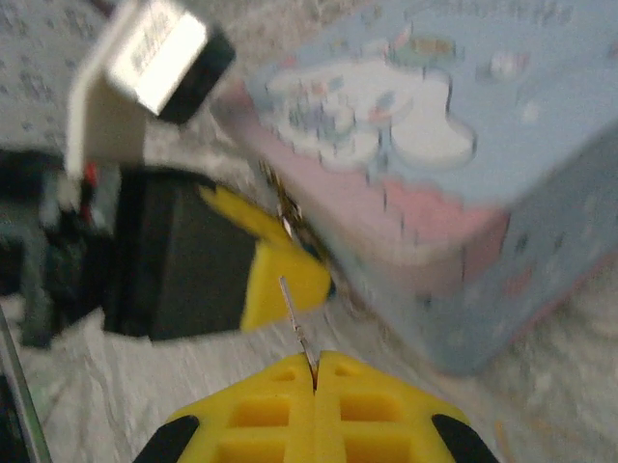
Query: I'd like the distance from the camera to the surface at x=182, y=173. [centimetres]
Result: 17.6 centimetres.
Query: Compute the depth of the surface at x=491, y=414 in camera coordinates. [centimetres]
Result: 17.1 centimetres.
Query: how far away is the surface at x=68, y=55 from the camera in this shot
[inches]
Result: 22.4 inches.
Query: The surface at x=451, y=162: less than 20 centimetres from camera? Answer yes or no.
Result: Yes.
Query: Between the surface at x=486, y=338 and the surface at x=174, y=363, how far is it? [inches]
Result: 10.0 inches.
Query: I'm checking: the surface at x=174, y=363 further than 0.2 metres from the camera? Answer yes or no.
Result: Yes.
